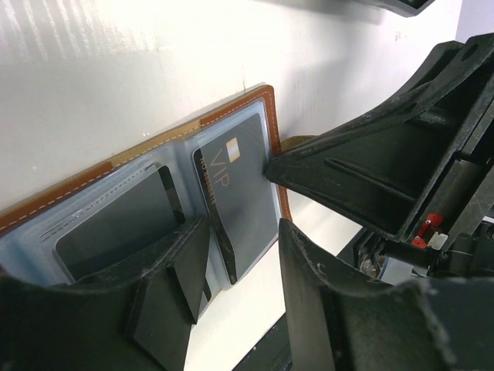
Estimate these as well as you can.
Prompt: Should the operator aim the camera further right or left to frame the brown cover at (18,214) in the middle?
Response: Left.

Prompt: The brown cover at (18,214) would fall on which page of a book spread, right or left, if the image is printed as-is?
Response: Left.

